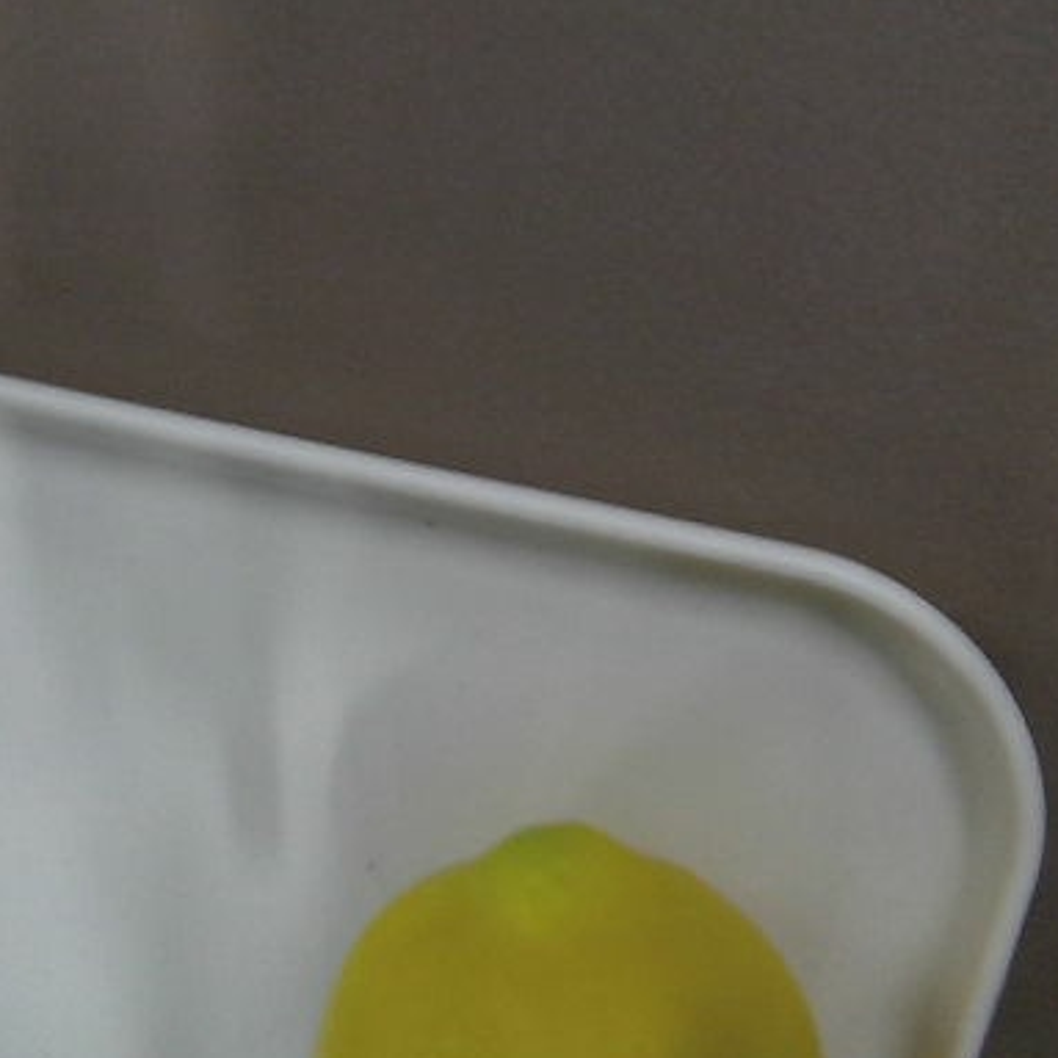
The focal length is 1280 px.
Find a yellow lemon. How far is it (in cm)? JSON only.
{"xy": [570, 1042], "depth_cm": 13.7}
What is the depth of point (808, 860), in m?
0.172
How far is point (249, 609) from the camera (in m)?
0.186
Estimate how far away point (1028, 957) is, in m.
0.170
